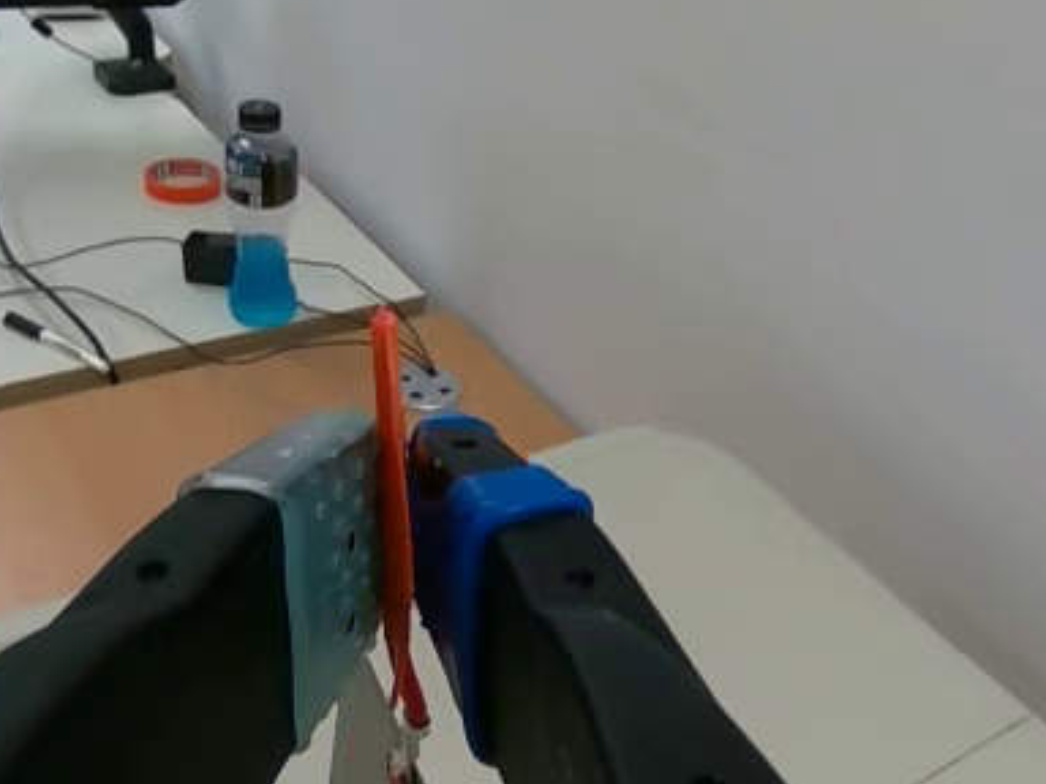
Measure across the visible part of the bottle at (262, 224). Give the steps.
Actual span ≈ 22.1 cm
Endpoints: (262, 102), (262, 325)
Apparent span = 325 − 102 = 223 px
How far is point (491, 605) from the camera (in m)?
0.10
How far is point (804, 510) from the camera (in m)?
0.81
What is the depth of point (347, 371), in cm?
104.3
